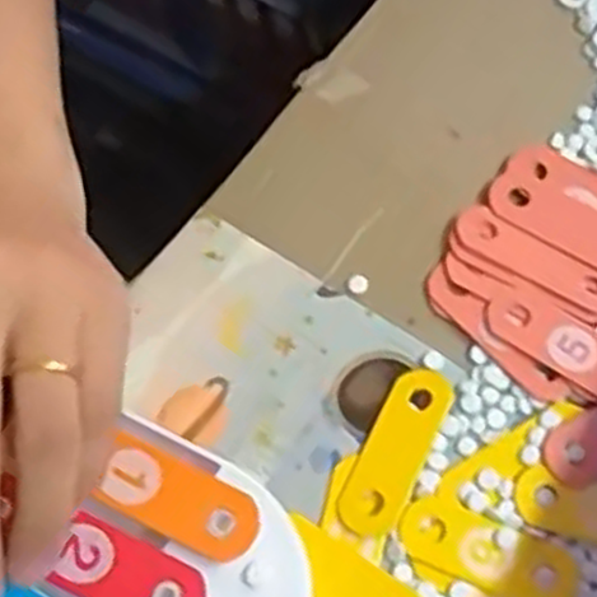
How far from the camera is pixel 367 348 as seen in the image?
0.35 metres

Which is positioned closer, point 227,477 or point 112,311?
point 112,311

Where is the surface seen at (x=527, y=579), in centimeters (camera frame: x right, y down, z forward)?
(7.9, 9.7, 31.1)

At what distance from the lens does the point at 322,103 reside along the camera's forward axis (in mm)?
394

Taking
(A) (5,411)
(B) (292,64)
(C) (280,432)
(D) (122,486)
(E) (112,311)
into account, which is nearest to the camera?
(A) (5,411)

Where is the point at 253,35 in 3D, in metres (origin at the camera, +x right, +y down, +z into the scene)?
(-0.031, -0.188, 0.688)

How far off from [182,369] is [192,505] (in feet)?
0.23

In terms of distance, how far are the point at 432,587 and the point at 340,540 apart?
36 millimetres

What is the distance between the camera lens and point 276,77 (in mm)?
703

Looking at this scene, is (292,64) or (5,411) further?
(292,64)

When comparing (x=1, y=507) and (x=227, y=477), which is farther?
(x=227, y=477)

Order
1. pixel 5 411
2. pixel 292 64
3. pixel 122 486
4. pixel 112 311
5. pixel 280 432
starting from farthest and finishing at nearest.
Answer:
1. pixel 292 64
2. pixel 280 432
3. pixel 122 486
4. pixel 112 311
5. pixel 5 411

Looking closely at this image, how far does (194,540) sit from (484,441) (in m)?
0.11

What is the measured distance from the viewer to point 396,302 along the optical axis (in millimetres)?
356

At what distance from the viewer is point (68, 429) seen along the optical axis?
248 millimetres

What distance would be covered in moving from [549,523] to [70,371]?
6.83 inches

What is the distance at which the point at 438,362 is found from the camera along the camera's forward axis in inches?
13.61

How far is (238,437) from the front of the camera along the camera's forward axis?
341 millimetres

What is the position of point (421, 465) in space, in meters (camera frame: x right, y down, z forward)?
(0.044, 0.060, 0.328)

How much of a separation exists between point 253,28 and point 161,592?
1.607 ft

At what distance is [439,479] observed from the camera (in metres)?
0.33

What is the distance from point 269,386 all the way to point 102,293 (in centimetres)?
9.7

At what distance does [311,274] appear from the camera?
0.36m
